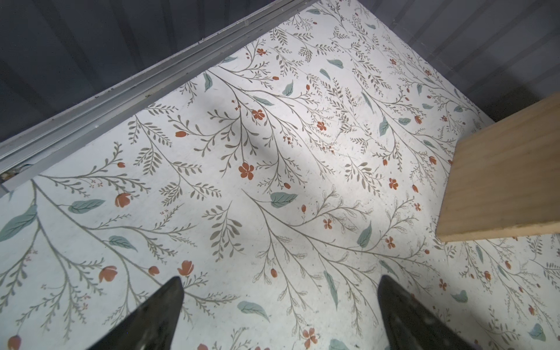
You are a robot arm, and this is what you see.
The distance from the camera to the shelf side panel @ column 500, row 182 comes out to 9.3 in.
The depth of the spot at column 454, row 50 is 16.8 in.
Measured from the camera, the spot at column 264, row 119 is 10.0 in away.
Between the spot at column 120, row 264 and the spot at column 303, row 190, the one more in the foreground is the spot at column 120, row 264.
The spot at column 338, row 76 has a depth from the camera of 12.8 in.
The Euclidean distance from the spot at column 303, row 190 to the shelf side panel @ column 500, row 182 measures 9.4 in.
